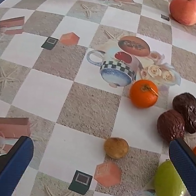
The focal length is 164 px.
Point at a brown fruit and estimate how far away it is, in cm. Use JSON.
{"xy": [116, 147], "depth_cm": 16.1}
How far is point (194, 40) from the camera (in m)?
0.280
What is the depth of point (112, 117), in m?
0.199
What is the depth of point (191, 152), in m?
0.083
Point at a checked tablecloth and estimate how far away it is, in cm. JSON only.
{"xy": [49, 94], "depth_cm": 20.5}
